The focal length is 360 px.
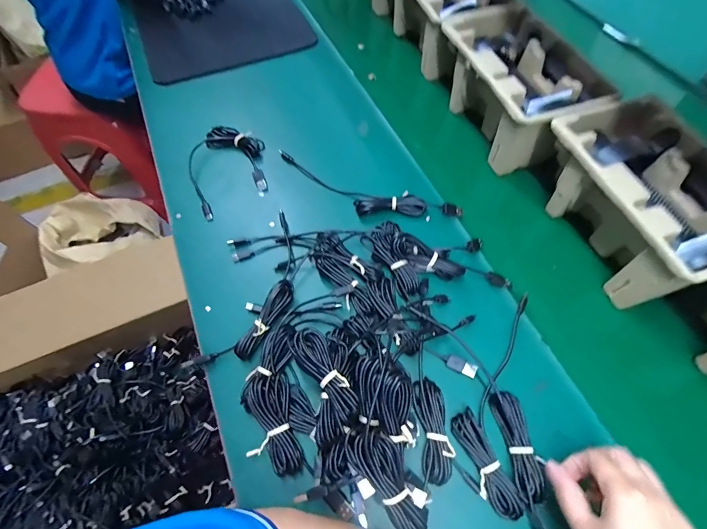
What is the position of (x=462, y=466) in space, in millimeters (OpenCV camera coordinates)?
(101, 188, 337)

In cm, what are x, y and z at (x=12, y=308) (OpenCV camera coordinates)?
(-74.2, 9.6, 78.8)

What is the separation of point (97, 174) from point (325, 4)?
1.17 m

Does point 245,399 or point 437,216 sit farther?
point 437,216

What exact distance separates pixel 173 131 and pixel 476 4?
531mm

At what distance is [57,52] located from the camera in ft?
2.88

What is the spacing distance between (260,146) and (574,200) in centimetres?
42.5

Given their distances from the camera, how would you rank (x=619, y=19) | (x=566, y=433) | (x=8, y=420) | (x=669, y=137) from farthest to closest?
(x=619, y=19) > (x=8, y=420) > (x=669, y=137) > (x=566, y=433)

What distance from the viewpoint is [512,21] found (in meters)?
0.54

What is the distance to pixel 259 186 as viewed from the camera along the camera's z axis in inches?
19.50

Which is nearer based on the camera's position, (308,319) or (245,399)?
(245,399)

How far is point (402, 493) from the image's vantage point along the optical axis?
0.28 meters

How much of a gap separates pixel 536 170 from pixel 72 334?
110.7 centimetres

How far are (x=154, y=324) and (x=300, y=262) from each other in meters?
0.48

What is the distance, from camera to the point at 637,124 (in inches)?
17.54

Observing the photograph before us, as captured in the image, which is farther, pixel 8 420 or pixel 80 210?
pixel 80 210

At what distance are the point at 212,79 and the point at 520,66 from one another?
1.699ft

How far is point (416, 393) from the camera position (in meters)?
0.36

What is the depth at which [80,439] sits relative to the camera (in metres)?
0.59

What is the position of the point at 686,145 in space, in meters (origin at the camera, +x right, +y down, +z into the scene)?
(0.377, -0.134, 0.409)

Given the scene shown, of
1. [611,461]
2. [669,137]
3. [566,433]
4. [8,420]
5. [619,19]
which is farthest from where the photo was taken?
[619,19]

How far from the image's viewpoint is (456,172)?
1.932 feet

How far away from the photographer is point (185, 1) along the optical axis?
70.7 centimetres
